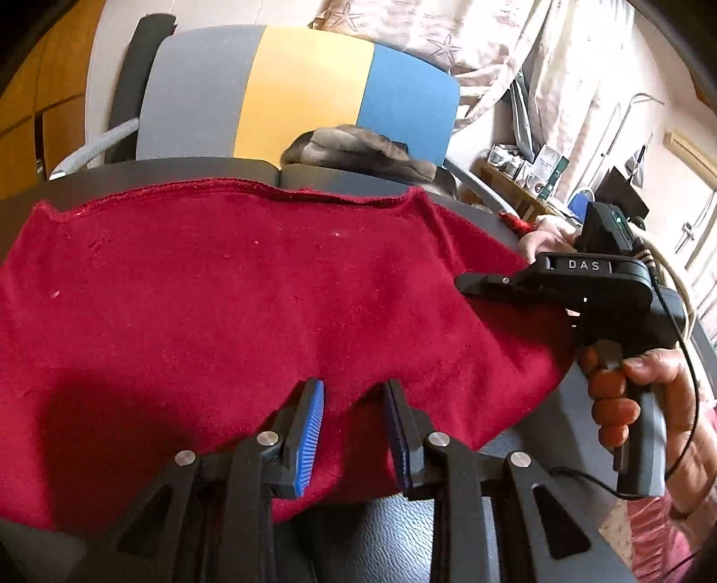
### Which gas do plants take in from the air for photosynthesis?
Carbon dioxide

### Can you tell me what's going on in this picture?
A large piece of red fabric is spread over a dark padded surface in front of a pair of black gripper jaws, while a hand at the right holds a black handheld gripper device, with a striped chair back and curtains behind.

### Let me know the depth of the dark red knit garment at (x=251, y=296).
approximately 15.6 centimetres

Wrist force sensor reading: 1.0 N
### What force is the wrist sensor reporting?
The wrist sensor is reporting a force of 1.0 N.

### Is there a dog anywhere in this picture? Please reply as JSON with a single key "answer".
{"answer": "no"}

